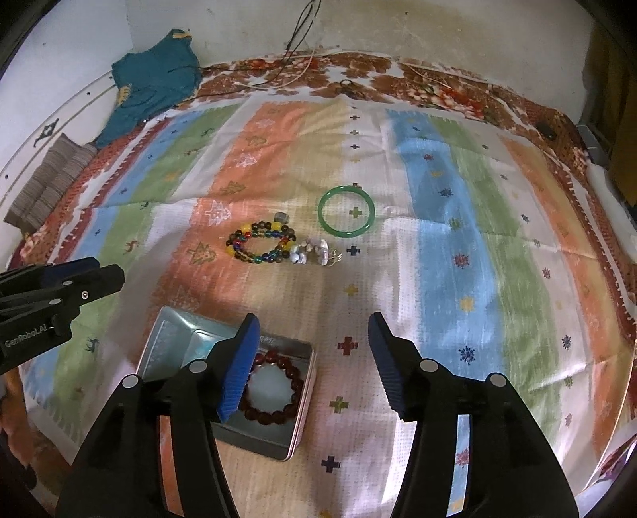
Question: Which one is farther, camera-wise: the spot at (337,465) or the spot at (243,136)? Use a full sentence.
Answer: Measured from the camera, the farther of the spot at (337,465) and the spot at (243,136) is the spot at (243,136).

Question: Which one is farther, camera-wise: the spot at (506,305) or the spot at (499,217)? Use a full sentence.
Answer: Measured from the camera, the farther of the spot at (506,305) and the spot at (499,217) is the spot at (499,217).

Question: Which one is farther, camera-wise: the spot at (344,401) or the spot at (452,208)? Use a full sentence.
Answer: Measured from the camera, the farther of the spot at (344,401) and the spot at (452,208) is the spot at (452,208).

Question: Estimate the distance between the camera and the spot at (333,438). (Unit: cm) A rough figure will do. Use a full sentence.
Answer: In this image, the depth of the spot at (333,438) is roughly 17 cm.

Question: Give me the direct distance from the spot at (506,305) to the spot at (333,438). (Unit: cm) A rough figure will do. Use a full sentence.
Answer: The spot at (506,305) and the spot at (333,438) sit about 26 cm from each other.

